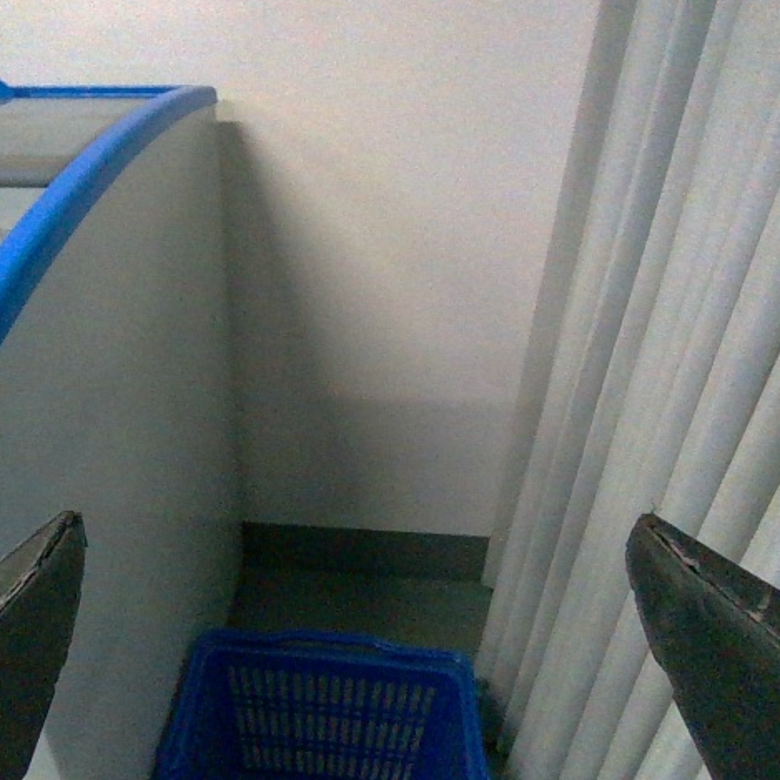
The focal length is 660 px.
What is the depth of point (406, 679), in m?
0.753
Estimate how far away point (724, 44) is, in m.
0.418
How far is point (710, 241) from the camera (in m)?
0.413
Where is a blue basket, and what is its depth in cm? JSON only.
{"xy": [330, 714], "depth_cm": 80.4}
